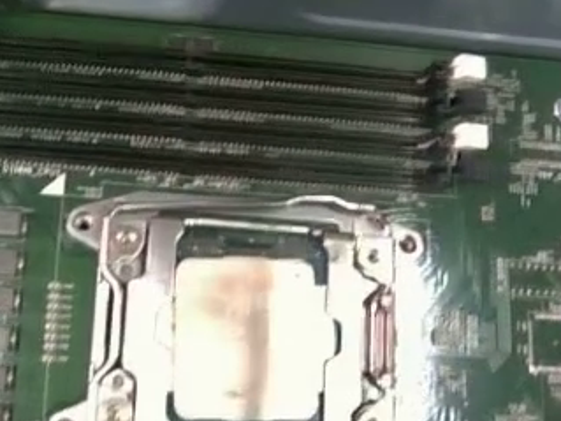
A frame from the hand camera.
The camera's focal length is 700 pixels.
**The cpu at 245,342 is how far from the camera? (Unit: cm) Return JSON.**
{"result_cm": 19.0}

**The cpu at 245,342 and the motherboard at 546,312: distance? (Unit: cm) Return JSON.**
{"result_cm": 9.4}

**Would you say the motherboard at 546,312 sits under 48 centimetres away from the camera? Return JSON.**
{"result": true}

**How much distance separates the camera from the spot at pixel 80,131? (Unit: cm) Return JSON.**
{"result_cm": 19.9}

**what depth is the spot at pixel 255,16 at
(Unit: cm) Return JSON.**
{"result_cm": 21.2}

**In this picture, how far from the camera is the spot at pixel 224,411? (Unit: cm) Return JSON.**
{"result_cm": 18.5}

